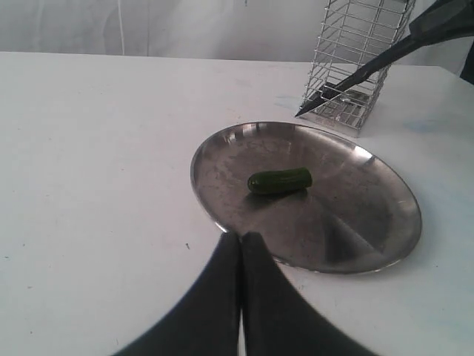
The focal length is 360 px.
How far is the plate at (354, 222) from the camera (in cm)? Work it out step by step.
Physical size ≈ 25.3 cm
Edge pixels: (193, 157), (418, 238)
Apparent size = sqrt((418 - 193)^2 + (238 - 157)^2) = 239 px
Distance = focal length * physical size / apparent size = 360 * 25.3 / 239 = 38.1 cm
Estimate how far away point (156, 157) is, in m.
0.432
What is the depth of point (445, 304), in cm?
32.1
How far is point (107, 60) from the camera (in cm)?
65.6
